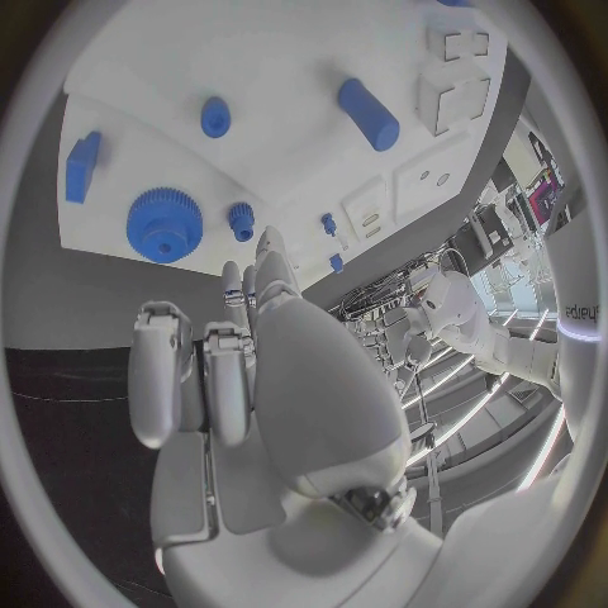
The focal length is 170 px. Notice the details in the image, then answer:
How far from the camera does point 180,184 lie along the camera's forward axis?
0.090m

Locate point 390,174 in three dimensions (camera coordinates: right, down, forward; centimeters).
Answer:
(10.0, -11.3, 15.0)

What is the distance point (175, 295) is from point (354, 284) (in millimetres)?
479

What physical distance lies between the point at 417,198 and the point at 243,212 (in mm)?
231

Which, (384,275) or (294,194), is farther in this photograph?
(384,275)

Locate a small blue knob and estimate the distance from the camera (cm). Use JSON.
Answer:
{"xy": [241, 222], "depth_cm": 12.8}

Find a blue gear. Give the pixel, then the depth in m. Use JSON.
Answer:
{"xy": [165, 224], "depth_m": 0.093}

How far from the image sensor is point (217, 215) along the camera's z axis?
129 millimetres

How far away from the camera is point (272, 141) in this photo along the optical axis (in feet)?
0.277

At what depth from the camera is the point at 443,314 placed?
0.804ft

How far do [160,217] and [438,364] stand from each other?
5.229 metres

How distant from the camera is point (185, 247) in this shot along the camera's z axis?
114 millimetres

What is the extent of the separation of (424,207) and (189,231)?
332mm

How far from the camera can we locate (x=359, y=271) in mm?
426

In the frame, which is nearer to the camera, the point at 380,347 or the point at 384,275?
the point at 380,347

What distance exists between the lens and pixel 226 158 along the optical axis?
0.272ft

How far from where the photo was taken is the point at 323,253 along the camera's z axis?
264mm

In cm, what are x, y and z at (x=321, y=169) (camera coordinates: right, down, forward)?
(1.7, -8.4, 11.7)

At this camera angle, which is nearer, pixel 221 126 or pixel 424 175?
pixel 221 126
